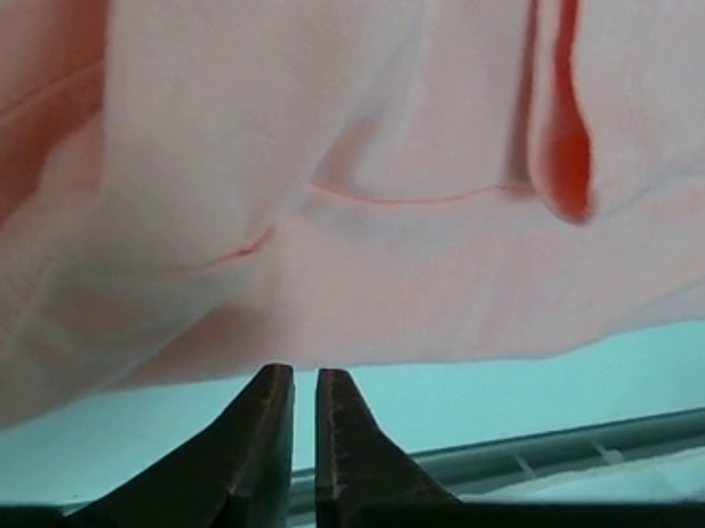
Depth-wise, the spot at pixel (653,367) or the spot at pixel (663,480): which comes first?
Between the spot at pixel (653,367) and the spot at pixel (663,480), the one that comes first in depth is the spot at pixel (653,367).
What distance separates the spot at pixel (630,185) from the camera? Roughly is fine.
The camera sees the spot at pixel (630,185) at a depth of 17 cm.
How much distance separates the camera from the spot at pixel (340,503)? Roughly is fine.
Relative to the camera, the spot at pixel (340,503) sits at a depth of 8 cm.
